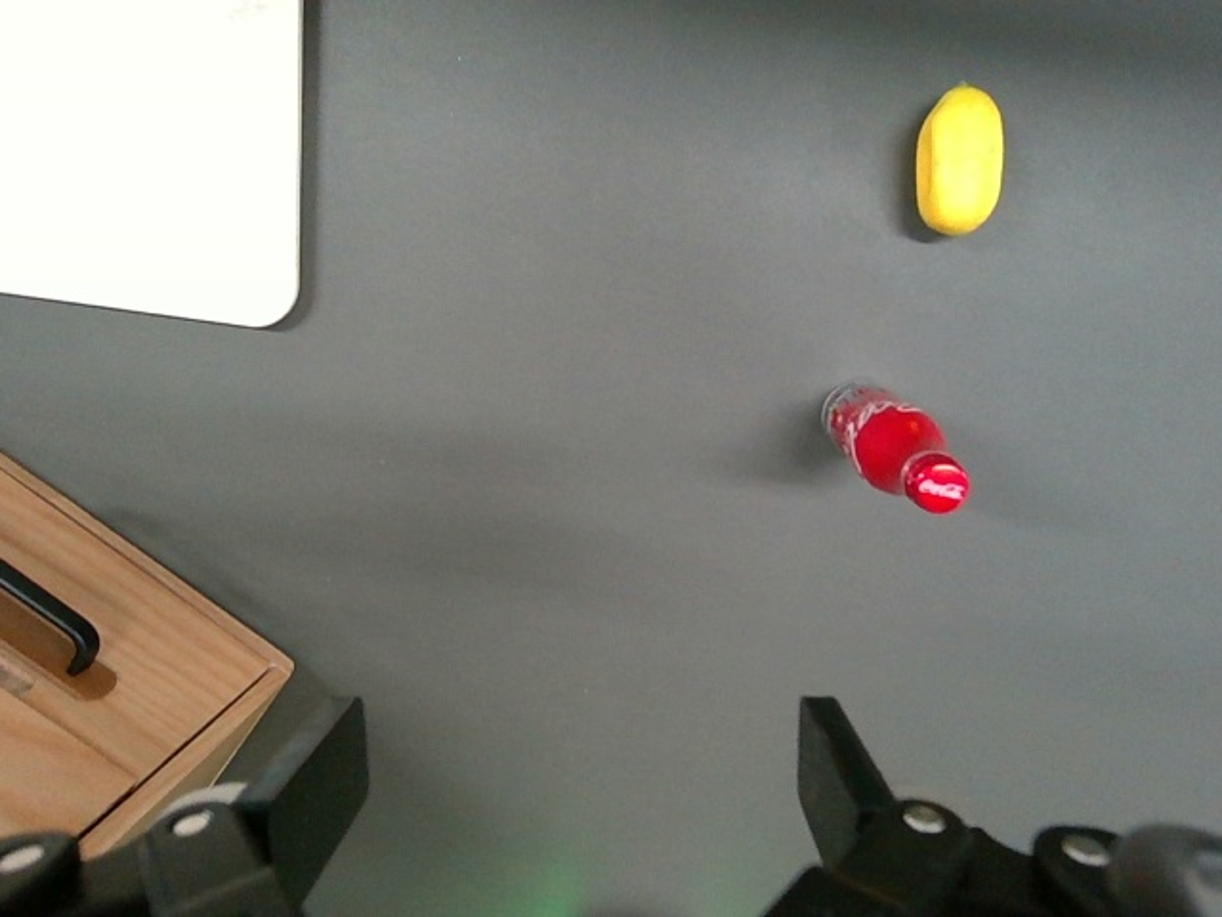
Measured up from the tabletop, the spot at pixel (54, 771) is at 18.3 cm.
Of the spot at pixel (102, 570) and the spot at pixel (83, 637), the spot at pixel (83, 637) is higher.
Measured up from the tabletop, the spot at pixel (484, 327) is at 0.0 cm.
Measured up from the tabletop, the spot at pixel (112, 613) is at 7.3 cm.
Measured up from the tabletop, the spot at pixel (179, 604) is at 2.8 cm.
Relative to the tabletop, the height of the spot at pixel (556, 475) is 0.0 cm.
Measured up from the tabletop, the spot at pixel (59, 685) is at 14.3 cm.
